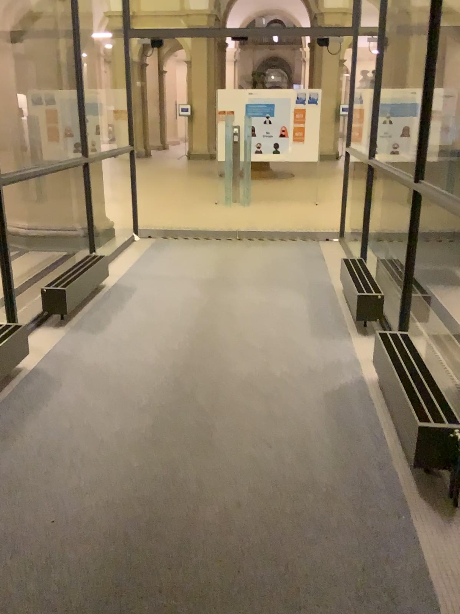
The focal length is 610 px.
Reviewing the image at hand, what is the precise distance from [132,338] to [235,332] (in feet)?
2.50

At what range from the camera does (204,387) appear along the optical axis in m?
3.67

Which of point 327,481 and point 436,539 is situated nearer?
point 436,539

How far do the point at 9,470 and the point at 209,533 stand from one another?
3.38ft

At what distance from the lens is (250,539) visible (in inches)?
92.7

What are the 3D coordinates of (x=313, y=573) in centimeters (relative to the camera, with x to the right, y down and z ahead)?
(30, 96, 218)

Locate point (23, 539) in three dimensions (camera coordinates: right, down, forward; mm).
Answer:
(-798, 897, 2340)

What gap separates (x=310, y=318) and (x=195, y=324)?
36.1 inches

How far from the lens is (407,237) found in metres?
3.85

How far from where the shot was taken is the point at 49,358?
4033 mm

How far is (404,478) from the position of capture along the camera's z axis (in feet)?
9.02

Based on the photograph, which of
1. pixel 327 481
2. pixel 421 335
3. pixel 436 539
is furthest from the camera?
pixel 421 335

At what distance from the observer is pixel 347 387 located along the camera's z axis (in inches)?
145

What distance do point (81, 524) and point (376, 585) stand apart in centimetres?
115

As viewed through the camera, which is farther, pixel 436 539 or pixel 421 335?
pixel 421 335

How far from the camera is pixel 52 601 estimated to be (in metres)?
2.04

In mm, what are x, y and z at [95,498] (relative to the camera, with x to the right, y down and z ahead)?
(-576, 821, 2592)

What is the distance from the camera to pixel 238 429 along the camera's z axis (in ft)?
10.4

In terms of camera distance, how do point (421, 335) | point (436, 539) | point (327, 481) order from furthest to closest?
point (421, 335), point (327, 481), point (436, 539)

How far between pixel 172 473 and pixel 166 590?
0.73m

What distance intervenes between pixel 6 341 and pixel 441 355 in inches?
100

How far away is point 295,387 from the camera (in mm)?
3684
